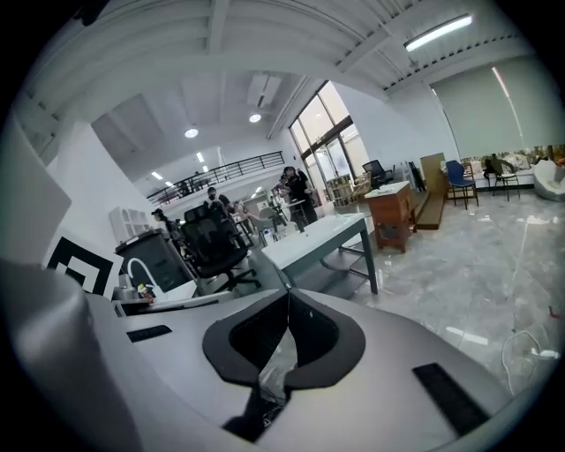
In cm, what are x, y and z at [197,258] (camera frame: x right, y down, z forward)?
(-107.3, 38.4, 135.7)

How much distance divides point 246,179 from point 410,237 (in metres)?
6.576

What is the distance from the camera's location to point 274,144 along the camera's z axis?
6.704 m

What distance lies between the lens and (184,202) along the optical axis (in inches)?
199.04

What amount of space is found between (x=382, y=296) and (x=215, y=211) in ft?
6.822

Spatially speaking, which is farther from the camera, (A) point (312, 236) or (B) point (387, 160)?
(B) point (387, 160)

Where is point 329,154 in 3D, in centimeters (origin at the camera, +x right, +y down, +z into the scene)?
(167.4, -295.3, 501.7)

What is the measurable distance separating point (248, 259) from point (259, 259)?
0.996 ft

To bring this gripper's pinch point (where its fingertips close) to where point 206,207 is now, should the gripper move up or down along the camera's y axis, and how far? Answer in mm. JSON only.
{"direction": "up", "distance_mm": 292}

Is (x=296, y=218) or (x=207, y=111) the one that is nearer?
(x=296, y=218)

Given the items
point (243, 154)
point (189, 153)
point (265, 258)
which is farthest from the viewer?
point (243, 154)

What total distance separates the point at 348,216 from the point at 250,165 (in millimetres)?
6662

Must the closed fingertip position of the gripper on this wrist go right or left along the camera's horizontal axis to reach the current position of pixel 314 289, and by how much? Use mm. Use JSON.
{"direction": "right", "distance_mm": 188}

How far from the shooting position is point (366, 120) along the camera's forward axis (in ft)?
9.435

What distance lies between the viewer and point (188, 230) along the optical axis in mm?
1377

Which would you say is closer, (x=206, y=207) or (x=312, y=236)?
(x=312, y=236)

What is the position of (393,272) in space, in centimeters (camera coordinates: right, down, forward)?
(107.9, 48.8, 113.8)

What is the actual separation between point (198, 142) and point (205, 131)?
64.3cm

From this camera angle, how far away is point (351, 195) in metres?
3.671

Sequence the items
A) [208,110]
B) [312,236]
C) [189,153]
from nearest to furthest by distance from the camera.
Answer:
[312,236]
[208,110]
[189,153]

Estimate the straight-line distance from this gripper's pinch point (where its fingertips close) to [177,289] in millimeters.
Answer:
1072

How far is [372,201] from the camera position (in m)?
1.469

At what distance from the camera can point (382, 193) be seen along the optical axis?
1.315 meters

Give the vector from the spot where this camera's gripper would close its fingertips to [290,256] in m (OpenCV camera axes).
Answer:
(0.016, 0.106, 0.567)

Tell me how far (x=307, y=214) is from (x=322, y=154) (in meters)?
4.113

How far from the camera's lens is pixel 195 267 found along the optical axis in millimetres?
1169

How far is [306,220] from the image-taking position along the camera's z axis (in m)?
2.576
